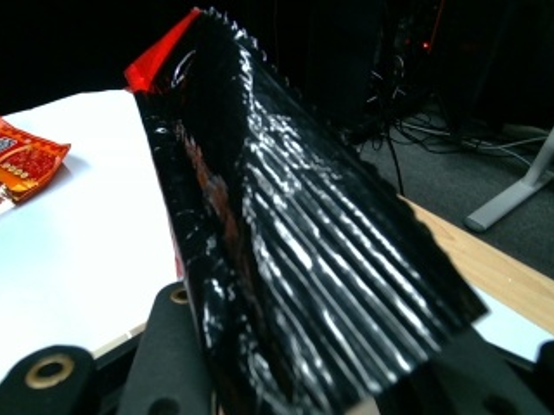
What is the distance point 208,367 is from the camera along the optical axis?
0.201 ft

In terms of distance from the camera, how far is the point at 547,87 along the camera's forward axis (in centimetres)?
171.5

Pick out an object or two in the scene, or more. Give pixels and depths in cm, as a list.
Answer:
- bag [293, 234]: 6.2 cm

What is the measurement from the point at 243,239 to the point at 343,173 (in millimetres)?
21

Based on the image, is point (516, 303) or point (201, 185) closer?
point (201, 185)

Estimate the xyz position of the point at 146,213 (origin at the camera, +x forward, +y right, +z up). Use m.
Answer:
(0.358, -0.128, -0.006)

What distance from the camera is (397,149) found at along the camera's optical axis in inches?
68.11

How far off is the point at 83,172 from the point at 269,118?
39.7 cm

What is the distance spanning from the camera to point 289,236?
6.2 cm

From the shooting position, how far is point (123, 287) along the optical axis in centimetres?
29.0

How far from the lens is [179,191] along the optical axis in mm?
76

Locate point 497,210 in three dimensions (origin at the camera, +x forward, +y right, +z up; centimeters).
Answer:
(138.0, 76.4, -0.9)

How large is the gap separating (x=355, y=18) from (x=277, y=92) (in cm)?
150.8

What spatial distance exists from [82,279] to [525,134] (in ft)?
6.67

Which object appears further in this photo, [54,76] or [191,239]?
[54,76]

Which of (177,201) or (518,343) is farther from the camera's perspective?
(518,343)

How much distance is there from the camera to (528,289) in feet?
1.07

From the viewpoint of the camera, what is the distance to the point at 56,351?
65 millimetres
